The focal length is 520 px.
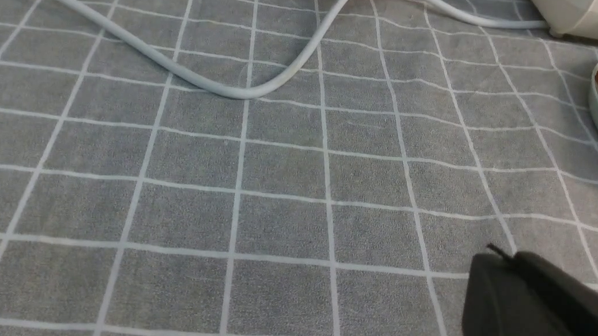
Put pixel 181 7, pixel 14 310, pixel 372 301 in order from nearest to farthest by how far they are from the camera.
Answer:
pixel 14 310, pixel 372 301, pixel 181 7

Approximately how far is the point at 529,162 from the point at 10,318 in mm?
297

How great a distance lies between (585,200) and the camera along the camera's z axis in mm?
318

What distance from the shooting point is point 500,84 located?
0.39 m

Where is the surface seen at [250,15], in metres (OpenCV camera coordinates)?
(-0.035, -0.110, 0.375)

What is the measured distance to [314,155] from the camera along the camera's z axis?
0.29 meters

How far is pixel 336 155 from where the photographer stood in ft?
0.97

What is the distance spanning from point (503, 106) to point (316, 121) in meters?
0.15

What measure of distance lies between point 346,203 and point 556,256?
0.387ft

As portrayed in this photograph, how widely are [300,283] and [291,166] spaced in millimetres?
72

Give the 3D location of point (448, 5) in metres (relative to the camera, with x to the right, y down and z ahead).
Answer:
(0.127, -0.139, 0.442)

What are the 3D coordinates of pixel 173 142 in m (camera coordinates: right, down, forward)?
(-0.065, -0.014, 0.272)

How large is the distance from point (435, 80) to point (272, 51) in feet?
0.40

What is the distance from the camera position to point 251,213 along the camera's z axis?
0.825ft

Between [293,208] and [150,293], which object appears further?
[293,208]

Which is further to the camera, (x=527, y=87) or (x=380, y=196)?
(x=527, y=87)

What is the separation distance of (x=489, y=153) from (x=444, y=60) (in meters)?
0.10

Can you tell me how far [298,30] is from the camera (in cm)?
37.8

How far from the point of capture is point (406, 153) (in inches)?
12.37

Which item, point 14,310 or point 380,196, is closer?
point 14,310

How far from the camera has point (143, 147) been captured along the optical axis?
263 mm

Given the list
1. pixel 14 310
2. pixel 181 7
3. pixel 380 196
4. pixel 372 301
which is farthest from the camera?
pixel 181 7

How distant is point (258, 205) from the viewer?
0.26 metres
